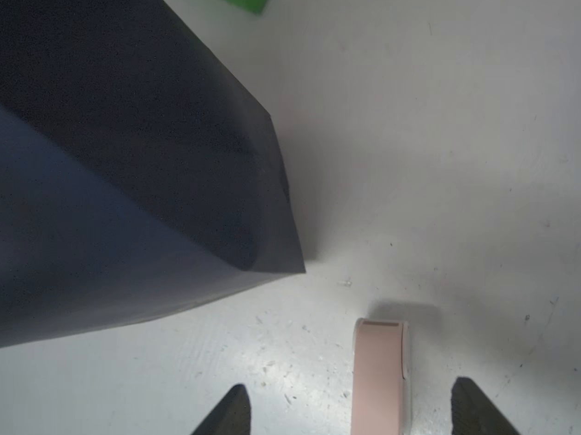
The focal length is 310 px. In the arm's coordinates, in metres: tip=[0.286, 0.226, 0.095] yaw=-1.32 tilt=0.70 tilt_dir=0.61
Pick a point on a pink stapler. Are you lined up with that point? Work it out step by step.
Pink stapler: at (376, 391)
Where the gripper would land if lowered straight down: (368, 356)
Error right in the picture ≈ 0.004 m
Error up in the picture ≈ -0.013 m
Picture right, in the arm's axes = (cos(yaw), sin(yaw)) = (cos(-1.32), sin(-1.32)) = (0.248, -0.969)
Picture up, in the arm's axes = (-sin(yaw), cos(yaw)) = (0.969, 0.248)
Move = error right * picture right + error up * picture up = 0.004 * (0.248, -0.969) + (-0.013) * (0.969, 0.248) = (-0.012, -0.007) m
Goal = tip + move = (0.286, 0.226) + (-0.012, -0.007) = (0.274, 0.219) m
Length of the move = sqrt((-0.012)^2 + (-0.007)^2) = 0.014 m
Lined up (within 0.02 m)? 0.014 < 0.02, so yes
